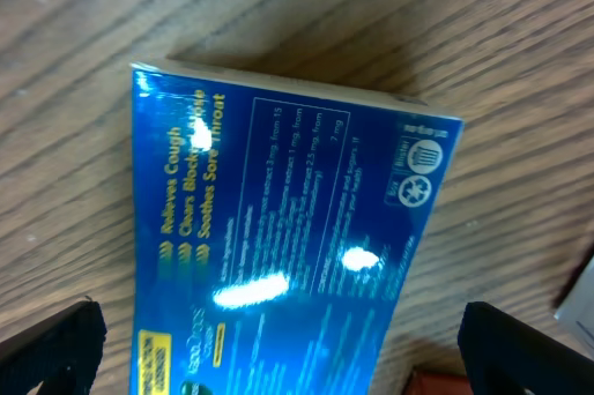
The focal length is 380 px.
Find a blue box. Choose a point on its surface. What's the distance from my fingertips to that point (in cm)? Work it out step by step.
Where the fingertips would meet: pixel (275, 323), depth ≈ 9.5 cm
Blue box: pixel (291, 168), depth ≈ 9.6 cm
Forward = object depth − fingertip depth = 9.6 − 9.5 = 0.1 cm
Right of the fingertips ≈ 0.4 cm
Down from the fingertips ≈ -3.9 cm
Straight-line distance = √(forward² + right² + down²) = √(0.1² + 0.4² + (-3.9)²) = 3.9 cm
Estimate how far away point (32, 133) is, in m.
0.122
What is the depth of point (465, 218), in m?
0.134
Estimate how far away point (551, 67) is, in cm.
11.4
